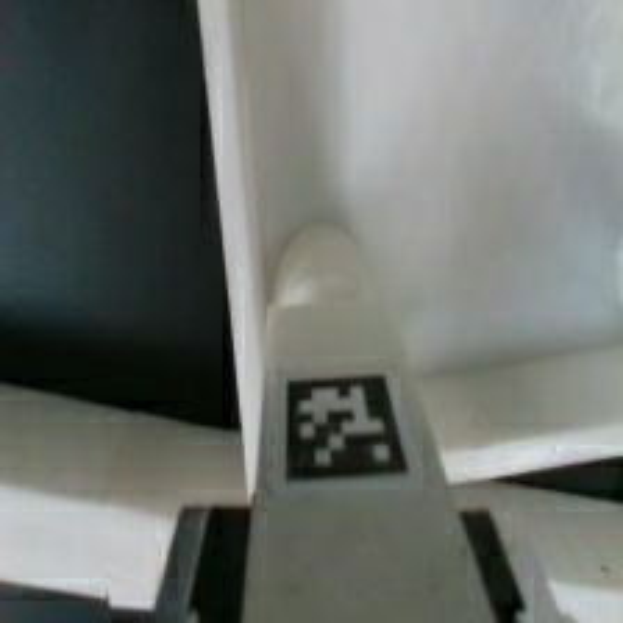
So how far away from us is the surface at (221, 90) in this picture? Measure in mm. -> about 105 millimeters
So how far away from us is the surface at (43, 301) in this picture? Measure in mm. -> about 145 millimeters
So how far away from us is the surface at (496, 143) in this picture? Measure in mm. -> about 138 millimeters
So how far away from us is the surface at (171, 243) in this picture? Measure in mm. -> about 143 millimeters
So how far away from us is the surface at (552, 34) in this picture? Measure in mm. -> about 131 millimeters
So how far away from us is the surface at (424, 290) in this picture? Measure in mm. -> about 148 millimeters
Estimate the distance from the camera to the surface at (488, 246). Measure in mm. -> about 146 millimeters
